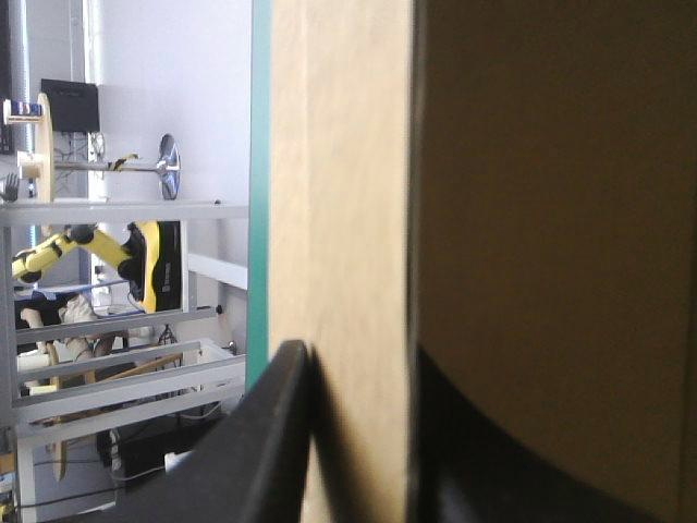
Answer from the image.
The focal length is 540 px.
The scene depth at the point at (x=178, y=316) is 12.3 ft.
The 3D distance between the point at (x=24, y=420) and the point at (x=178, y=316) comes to 5.6 ft.
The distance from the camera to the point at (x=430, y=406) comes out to 0.3 ft.
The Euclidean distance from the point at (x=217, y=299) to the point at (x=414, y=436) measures 12.2 ft.
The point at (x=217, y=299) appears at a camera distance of 12.0 ft.
